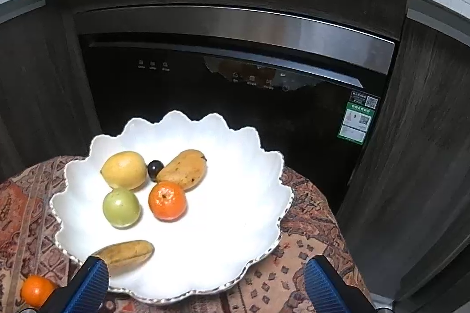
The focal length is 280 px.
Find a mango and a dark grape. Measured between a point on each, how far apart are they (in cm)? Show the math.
Mango: at (185, 168), depth ≈ 36.5 cm
Dark grape: at (154, 168), depth ≈ 37.9 cm
Difference in the image plane ≈ 4.5 cm
Depth difference = 37.9 - 36.5 = 1.4 cm
Straight-line distance = √(difference in the image plane² + depth difference²) = √(4.5² + 1.4²) = 4.7 cm
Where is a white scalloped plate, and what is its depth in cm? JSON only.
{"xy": [224, 231], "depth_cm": 33.3}
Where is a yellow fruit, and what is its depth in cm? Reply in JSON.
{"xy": [124, 170], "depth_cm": 35.1}
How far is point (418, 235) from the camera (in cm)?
43.9
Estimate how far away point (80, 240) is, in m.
0.29
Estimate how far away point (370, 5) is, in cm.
24.8
